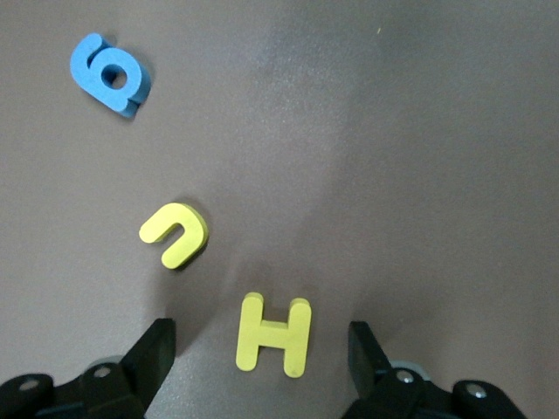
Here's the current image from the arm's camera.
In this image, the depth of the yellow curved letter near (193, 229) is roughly 5.6 inches.
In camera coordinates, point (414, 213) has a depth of 5.7 inches.
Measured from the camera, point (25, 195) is 6.0 inches away.
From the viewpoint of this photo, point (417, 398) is 3.9 inches away.
